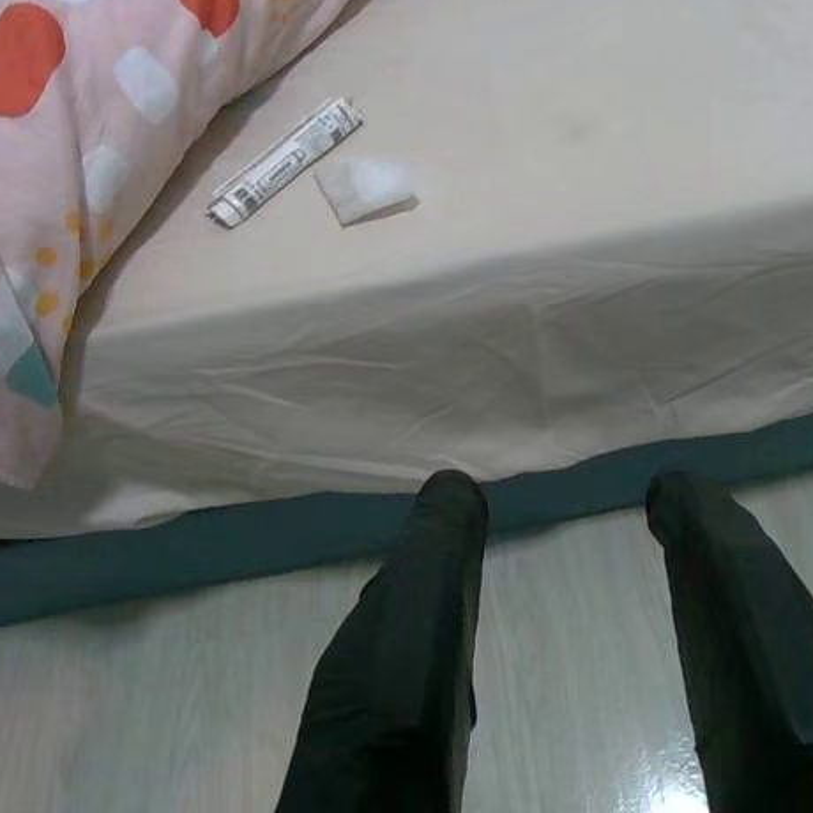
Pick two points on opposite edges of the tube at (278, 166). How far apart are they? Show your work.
Physical size ≈ 14.2 cm
Edge pixels: (213, 220), (352, 108)
Apparent size = √((352 - 213)² + (220 - 108)²) = 179 px
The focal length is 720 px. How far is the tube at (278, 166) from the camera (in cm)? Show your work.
Distance = focal length · physical size / apparent size = 720 · 14.2 / 179 = 57.1 cm
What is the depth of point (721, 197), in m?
0.49
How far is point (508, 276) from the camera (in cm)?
49.3
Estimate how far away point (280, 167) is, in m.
0.54
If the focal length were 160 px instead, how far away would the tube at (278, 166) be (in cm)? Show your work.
Distance = focal length · physical size / apparent size = 160 · 14.2 / 179 = 12.7 cm
